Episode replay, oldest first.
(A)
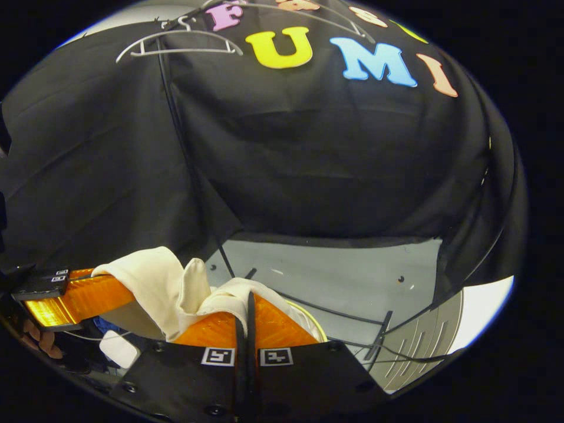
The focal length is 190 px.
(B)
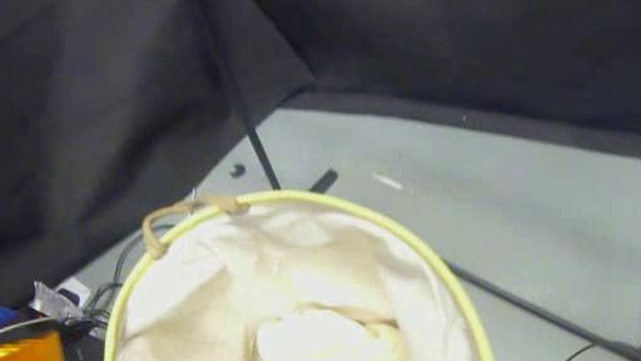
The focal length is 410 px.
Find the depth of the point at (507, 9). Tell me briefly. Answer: The point at (507, 9) sits about 29.5 inches away.
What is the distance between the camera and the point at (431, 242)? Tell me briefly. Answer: Estimated at 31.0 inches.
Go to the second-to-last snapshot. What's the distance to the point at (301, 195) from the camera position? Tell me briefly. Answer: Roughly 41.6 inches from the viewpoint.
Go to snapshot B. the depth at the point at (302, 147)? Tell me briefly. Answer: It's 42.4 inches away.
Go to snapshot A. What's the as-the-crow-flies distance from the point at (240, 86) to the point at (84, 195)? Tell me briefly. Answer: Close to 39.4 inches.
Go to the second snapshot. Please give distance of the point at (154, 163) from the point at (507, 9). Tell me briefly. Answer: Estimated: 37.3 inches.
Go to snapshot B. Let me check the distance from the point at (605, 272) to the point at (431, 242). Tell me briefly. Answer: Looks like 15.0 inches.
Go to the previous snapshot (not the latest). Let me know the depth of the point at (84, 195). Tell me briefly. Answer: Its depth is about 21.5 inches.
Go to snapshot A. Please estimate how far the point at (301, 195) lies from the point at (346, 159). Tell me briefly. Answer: ~13.5 inches
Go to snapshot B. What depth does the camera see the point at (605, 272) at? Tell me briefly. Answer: Estimated at 25.1 inches.
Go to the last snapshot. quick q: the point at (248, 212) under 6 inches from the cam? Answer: no
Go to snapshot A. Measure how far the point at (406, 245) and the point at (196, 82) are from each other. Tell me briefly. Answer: Around 63.8 inches.
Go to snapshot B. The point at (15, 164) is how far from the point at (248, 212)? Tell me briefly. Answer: approx 29.2 inches
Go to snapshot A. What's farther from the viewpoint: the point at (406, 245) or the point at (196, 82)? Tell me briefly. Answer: The point at (406, 245) is further away.
